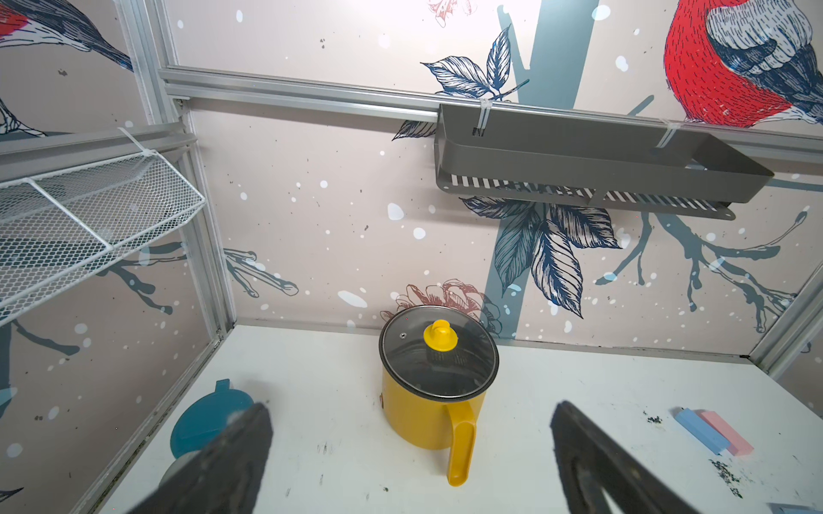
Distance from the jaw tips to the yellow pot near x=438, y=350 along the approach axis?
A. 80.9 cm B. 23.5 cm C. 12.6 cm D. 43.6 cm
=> B.
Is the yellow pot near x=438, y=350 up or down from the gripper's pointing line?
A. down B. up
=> A.
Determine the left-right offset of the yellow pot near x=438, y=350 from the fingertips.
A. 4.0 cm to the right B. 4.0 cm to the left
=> A.
